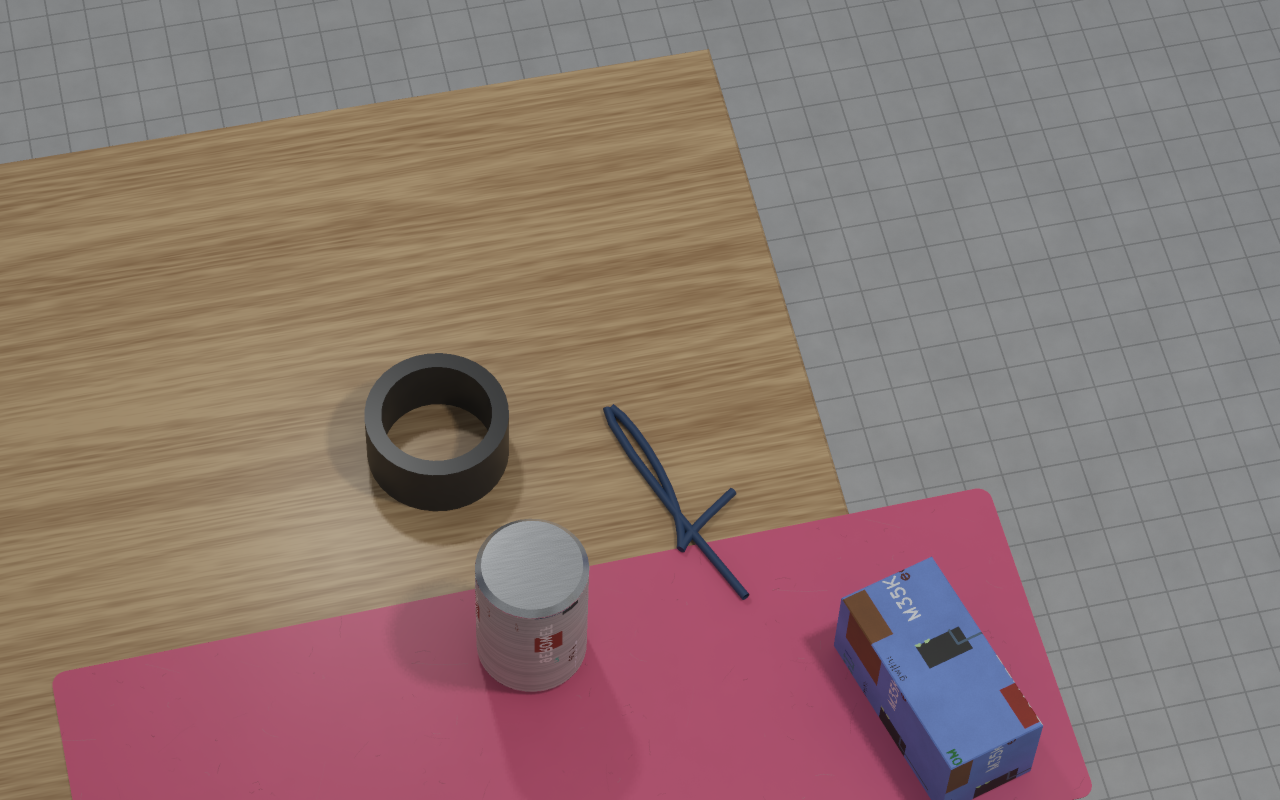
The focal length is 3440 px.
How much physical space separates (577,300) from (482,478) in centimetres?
17.9

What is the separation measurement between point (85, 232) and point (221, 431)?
200 mm

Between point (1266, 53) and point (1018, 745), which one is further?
point (1266, 53)

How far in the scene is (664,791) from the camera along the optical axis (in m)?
2.256

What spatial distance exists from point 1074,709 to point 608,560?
2.925 ft

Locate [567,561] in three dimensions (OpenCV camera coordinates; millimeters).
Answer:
(-47, 104, 2221)

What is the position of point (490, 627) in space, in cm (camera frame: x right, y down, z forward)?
(-9.7, 14.8, 223.6)

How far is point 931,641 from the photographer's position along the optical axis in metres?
2.246

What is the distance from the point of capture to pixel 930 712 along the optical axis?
2218 mm

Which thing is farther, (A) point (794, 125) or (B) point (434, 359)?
(A) point (794, 125)

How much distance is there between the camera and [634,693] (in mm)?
2295

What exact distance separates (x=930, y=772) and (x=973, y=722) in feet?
0.159

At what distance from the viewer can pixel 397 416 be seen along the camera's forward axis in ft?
7.879

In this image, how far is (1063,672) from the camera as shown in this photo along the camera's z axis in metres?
3.139

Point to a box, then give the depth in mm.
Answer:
[937,684], 2229 mm

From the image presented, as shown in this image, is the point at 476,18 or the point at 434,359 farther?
the point at 476,18

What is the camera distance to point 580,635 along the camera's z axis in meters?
2.261

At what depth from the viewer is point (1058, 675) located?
3.138 meters
